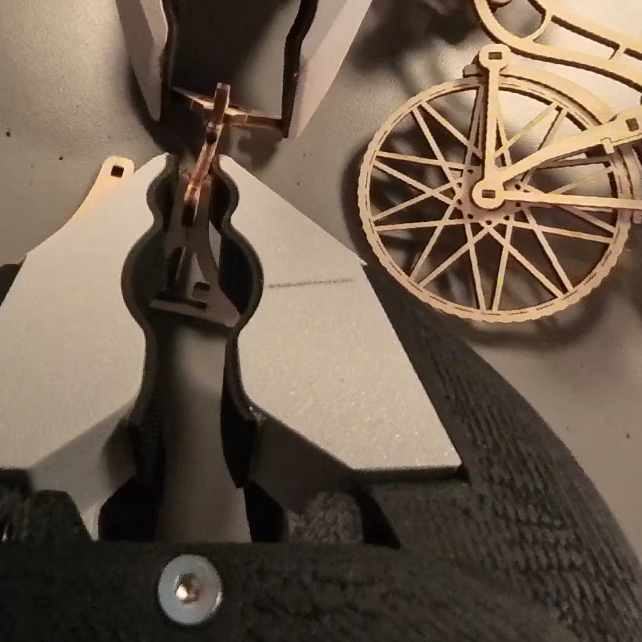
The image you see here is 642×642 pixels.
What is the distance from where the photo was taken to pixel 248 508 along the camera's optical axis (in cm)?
14.2

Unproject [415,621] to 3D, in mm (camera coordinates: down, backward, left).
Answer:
(25, -57, -7)

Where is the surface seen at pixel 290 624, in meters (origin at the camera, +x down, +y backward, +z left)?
(0.025, -0.055, 0.004)

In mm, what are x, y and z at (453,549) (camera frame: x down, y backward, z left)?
(22, -67, -12)

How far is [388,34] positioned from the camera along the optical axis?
167 mm

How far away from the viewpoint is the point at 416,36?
0.554 feet

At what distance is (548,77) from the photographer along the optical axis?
0.153m

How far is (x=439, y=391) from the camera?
0.082 m

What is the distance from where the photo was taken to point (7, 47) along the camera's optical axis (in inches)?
5.34

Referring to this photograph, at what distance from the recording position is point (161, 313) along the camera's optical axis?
141mm

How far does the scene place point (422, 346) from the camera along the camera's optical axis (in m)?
0.088

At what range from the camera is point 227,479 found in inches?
5.58
